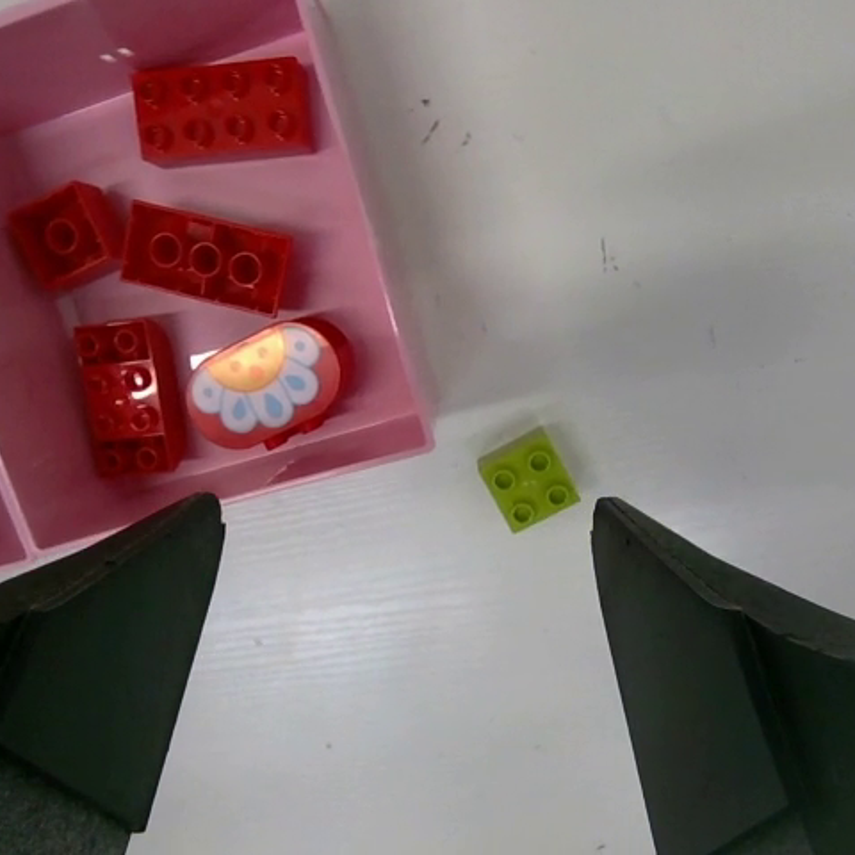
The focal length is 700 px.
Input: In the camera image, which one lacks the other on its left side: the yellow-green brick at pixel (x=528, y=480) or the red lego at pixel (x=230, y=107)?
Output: the red lego
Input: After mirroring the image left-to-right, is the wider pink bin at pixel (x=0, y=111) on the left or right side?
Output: right
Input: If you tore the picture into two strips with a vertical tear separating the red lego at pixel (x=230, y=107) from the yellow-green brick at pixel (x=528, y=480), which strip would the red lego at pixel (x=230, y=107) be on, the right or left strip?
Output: left
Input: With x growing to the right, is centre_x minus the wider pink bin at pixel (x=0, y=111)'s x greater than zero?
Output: yes
